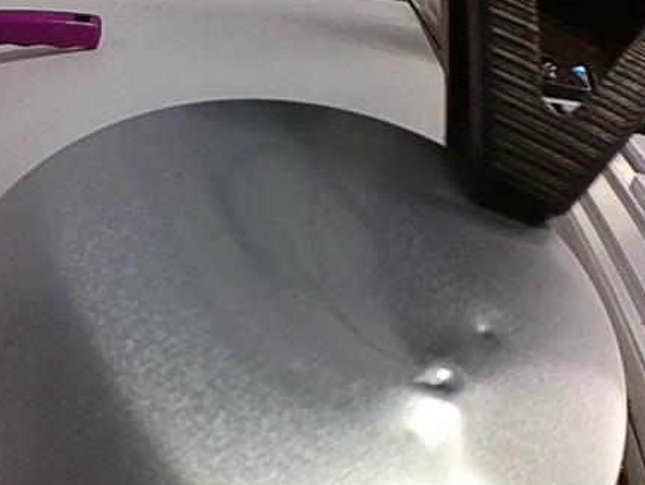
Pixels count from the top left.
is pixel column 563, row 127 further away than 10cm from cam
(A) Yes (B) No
B
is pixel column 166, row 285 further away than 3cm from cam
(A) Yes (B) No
A
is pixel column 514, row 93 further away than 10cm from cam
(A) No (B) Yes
A
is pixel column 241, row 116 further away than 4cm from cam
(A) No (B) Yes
B
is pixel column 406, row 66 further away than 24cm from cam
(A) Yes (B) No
A
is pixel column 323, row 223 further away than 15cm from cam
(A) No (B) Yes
A
